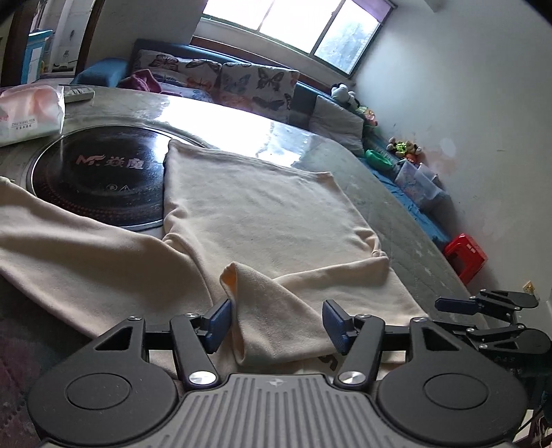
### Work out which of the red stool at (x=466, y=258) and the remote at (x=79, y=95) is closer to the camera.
remote

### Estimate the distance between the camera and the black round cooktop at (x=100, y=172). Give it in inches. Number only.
9.4

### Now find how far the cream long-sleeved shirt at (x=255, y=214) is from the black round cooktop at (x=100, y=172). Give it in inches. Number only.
7.6

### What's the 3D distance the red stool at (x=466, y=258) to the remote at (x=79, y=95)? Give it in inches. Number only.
84.5

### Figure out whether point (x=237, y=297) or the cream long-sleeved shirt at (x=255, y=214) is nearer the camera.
point (x=237, y=297)

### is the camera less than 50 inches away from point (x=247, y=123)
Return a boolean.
True

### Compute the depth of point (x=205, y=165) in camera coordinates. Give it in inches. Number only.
12.7

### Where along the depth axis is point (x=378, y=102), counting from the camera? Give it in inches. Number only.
98.7

